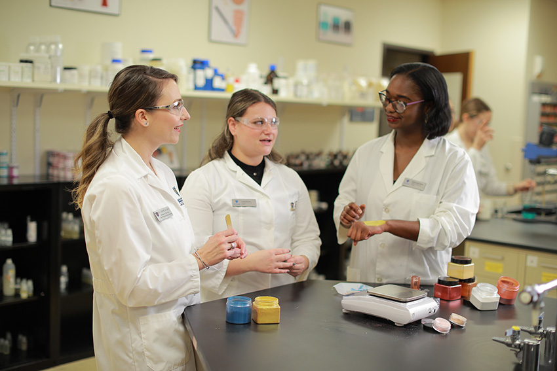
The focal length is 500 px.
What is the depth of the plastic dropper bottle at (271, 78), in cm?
414.5
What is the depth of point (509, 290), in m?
1.892
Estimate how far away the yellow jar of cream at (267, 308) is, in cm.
161.8
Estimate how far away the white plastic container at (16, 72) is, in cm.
295.5
